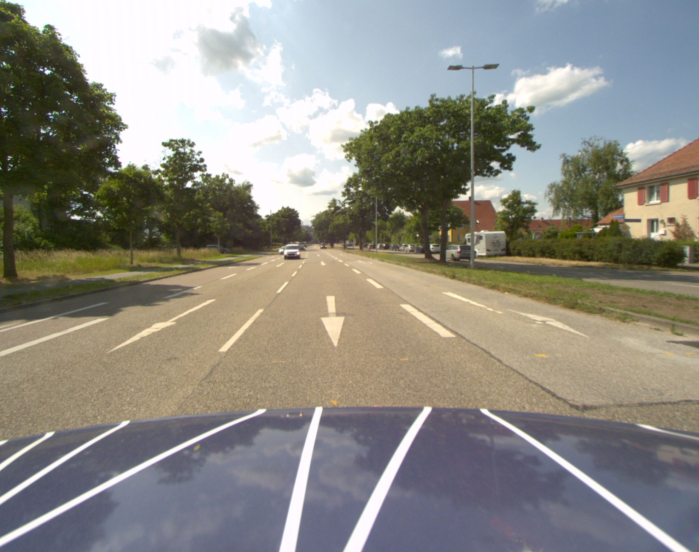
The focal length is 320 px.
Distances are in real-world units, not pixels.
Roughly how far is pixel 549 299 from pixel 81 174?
19207 mm

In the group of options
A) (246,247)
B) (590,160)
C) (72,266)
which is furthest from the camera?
(246,247)

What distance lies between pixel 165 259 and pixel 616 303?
1209 inches

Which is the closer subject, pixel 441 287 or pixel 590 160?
pixel 441 287

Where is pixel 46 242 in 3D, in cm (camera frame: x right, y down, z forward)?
(-2769, -301, 2650)

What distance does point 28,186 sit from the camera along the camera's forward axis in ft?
41.8

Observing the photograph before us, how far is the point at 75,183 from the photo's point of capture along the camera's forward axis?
12.2 metres

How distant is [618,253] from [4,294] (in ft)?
102

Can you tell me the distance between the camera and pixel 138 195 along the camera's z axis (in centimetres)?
2193

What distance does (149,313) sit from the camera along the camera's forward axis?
831 cm

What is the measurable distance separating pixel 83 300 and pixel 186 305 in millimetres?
4412

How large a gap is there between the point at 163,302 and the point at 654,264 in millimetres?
25240

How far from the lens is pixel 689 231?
2529 cm

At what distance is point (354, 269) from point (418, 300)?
11780 millimetres

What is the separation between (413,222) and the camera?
2568 inches

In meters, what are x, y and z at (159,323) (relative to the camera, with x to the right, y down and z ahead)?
(-4.44, 1.09, 7.17)

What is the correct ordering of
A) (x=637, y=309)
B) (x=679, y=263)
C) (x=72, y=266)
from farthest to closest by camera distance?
1. (x=679, y=263)
2. (x=72, y=266)
3. (x=637, y=309)

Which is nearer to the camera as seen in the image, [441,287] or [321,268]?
[441,287]

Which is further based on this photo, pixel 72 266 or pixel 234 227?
pixel 234 227

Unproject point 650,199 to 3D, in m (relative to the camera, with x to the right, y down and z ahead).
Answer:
(24.20, -6.33, 28.23)

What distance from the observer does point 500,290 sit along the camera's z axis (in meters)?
10.3

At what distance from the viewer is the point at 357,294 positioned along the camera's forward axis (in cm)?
1095

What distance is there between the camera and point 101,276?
649 inches
